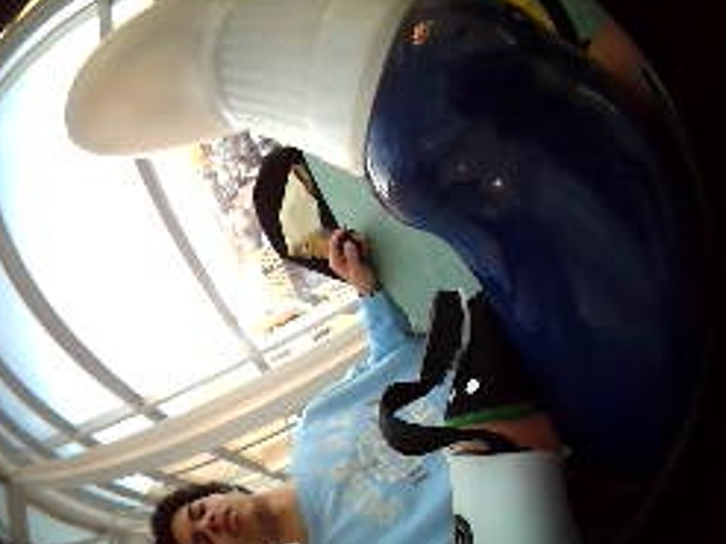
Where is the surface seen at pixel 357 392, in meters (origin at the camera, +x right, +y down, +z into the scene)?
(-0.006, 0.246, 0.429)

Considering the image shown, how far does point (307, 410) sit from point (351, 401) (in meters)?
0.104

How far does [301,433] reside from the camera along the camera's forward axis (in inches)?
15.75

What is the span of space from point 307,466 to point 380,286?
15.58 inches

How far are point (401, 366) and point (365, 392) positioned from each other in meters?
0.091

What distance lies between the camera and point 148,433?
0.964 meters

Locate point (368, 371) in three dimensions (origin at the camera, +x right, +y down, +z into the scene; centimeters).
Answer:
(1.7, 21.1, 45.8)

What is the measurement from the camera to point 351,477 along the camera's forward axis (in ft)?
1.015

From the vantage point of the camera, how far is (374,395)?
0.420m

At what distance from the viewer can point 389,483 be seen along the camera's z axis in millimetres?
289

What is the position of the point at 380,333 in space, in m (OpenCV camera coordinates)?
(0.042, 0.138, 0.503)

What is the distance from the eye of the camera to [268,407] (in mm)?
1268

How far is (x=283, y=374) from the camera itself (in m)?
1.477

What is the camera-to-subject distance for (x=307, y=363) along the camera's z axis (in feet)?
5.067

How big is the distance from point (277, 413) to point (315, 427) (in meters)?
1.224

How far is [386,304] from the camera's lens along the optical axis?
48.1 centimetres
